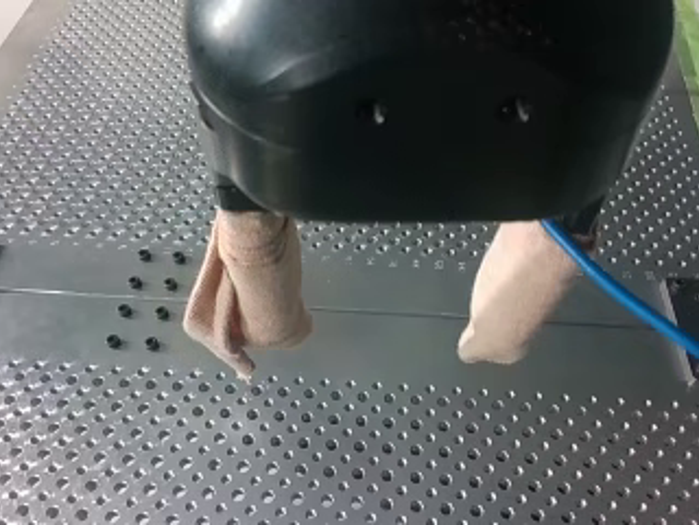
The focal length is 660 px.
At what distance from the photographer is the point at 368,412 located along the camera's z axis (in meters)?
0.489

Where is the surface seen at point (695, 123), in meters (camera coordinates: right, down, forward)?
(0.370, -0.148, 0.715)

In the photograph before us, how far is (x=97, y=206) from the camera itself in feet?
2.073

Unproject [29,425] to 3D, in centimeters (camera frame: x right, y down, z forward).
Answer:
(-23.3, 11.8, 48.2)

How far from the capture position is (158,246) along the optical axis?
599 mm

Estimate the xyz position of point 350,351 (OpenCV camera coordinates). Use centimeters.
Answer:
(0.1, 7.0, 52.5)

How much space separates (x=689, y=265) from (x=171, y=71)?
1.914ft

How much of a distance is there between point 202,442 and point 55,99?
463mm

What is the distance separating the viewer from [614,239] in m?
0.603

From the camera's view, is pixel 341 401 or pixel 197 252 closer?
pixel 341 401

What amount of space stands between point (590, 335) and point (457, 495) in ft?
0.590

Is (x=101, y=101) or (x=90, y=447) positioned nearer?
(x=90, y=447)

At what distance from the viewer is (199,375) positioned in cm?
51.1

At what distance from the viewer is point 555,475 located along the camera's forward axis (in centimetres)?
45.8

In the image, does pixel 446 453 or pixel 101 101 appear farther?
pixel 101 101

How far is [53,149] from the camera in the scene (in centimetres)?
68.6

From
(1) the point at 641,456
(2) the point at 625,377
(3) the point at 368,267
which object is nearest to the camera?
(1) the point at 641,456

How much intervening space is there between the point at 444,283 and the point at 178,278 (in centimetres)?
23.0

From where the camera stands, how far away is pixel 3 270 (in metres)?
0.579

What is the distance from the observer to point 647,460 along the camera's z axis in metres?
0.466

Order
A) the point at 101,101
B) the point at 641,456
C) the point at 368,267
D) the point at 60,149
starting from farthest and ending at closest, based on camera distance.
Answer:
the point at 101,101 > the point at 60,149 > the point at 368,267 > the point at 641,456

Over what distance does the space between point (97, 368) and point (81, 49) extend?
0.459 metres

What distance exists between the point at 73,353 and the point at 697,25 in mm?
819
